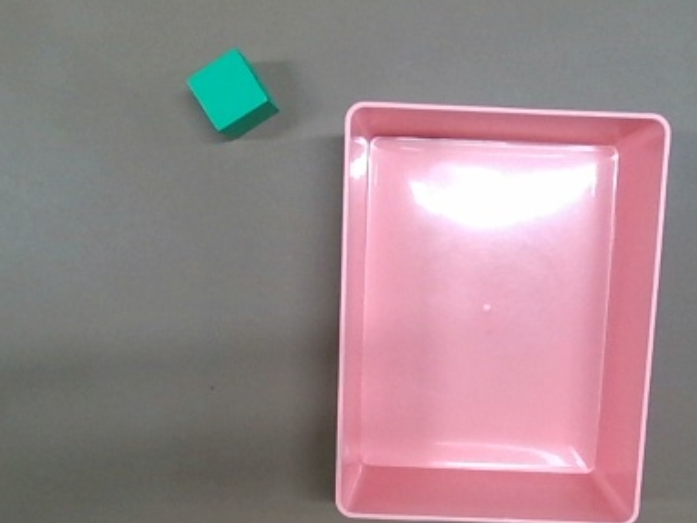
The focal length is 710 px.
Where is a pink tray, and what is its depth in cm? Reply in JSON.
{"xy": [504, 228], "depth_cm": 62.9}
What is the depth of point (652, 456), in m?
0.657
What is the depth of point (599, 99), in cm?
61.3
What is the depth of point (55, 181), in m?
0.629
